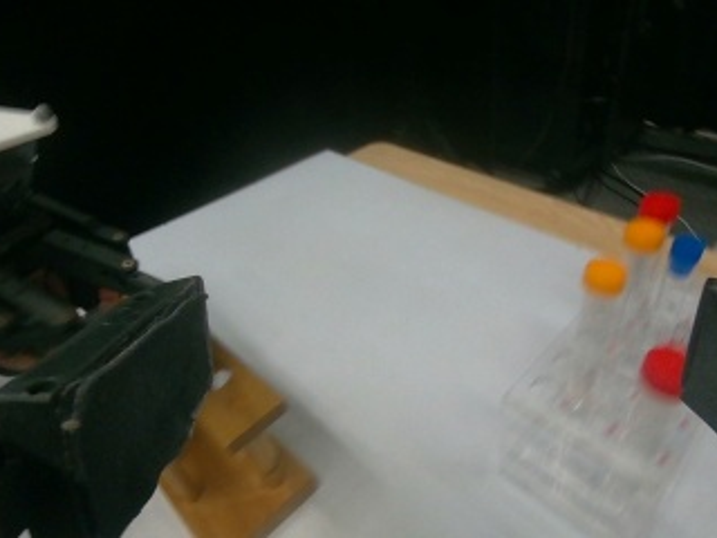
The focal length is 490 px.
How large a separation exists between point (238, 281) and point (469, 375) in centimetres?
25.0

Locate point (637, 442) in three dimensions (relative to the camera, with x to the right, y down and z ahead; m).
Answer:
(0.127, 0.079, 0.211)

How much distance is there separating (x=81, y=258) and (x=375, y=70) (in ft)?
4.599

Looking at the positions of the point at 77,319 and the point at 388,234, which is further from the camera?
the point at 388,234

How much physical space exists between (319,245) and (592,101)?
1445 mm

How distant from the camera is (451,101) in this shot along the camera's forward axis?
1.569 m

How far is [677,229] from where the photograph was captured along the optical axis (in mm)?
1430

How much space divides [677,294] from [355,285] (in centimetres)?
26.2

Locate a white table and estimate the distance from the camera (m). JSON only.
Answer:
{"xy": [390, 279], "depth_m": 0.455}

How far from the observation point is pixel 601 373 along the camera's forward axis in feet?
0.823

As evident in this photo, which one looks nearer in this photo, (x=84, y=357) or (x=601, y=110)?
(x=84, y=357)

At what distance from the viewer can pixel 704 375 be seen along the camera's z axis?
7.9 centimetres

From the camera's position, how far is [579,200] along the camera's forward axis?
1.639 meters

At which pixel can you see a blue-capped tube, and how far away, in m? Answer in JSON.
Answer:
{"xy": [686, 254], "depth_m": 0.251}

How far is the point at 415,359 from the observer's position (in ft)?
1.220

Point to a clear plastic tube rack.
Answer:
[583, 447]

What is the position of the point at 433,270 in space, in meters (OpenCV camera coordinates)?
(0.072, 0.001, 0.456)

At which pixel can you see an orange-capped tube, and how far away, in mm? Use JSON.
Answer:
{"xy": [606, 276], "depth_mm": 236}

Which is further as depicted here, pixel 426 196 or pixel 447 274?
pixel 426 196

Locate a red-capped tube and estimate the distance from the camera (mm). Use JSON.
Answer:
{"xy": [662, 368], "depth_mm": 181}

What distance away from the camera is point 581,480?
0.244 meters

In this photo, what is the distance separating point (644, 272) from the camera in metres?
0.277

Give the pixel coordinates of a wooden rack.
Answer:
(240, 447)
